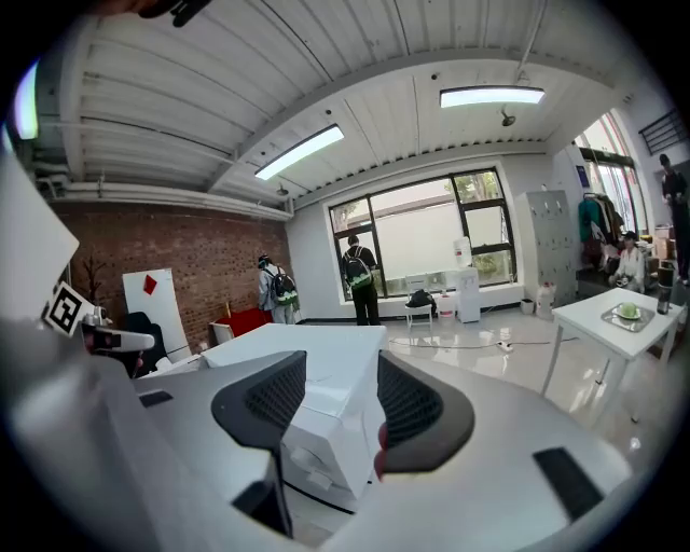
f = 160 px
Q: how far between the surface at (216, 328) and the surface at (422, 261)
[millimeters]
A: 3706
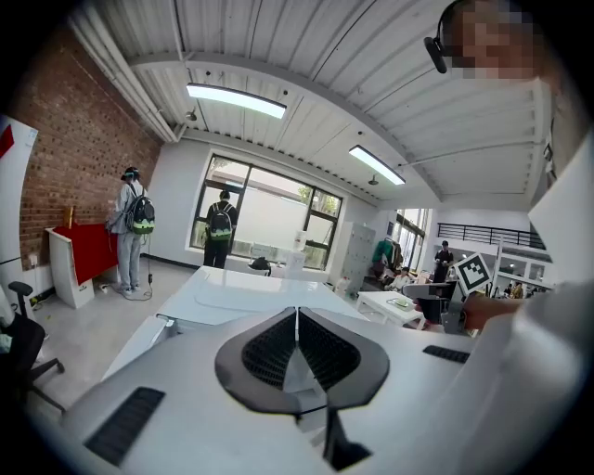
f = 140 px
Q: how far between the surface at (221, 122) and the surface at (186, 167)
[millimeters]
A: 1200
